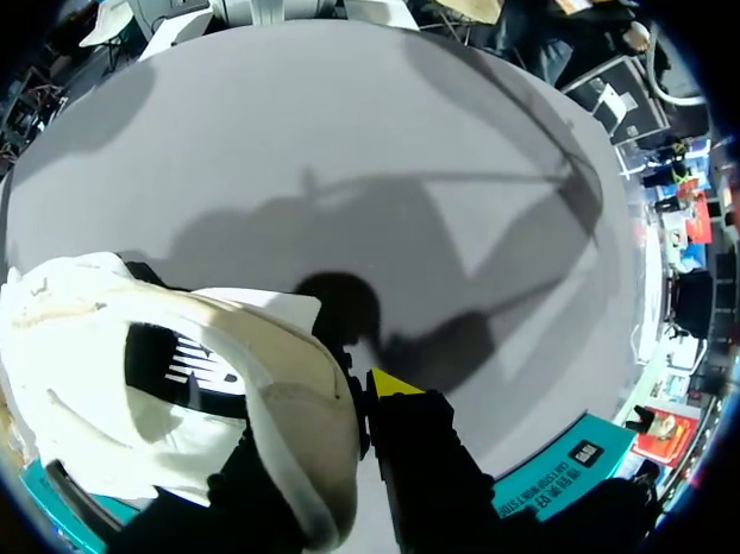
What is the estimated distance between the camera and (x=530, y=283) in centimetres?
23.0

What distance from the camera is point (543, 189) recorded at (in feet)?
0.79

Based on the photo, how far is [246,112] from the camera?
0.530ft

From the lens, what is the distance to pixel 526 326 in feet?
0.75

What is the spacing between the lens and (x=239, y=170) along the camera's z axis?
16.3 centimetres

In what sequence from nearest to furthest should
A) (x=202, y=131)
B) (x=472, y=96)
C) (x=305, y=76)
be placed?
1. (x=202, y=131)
2. (x=305, y=76)
3. (x=472, y=96)

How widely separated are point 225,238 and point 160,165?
0.333ft

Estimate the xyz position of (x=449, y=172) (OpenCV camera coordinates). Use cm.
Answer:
(7.2, -9.3, 20.5)

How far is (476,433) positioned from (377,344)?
0.534ft

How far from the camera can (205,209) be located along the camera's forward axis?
156 millimetres

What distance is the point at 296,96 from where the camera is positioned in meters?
0.17

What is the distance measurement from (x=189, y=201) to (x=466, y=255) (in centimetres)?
23.4

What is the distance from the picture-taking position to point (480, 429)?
21.7 cm

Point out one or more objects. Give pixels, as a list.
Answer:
- sneaker (167,388)

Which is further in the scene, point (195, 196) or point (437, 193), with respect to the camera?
point (437, 193)

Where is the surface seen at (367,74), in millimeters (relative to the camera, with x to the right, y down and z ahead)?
(-1, -198, 187)

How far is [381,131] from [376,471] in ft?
1.02
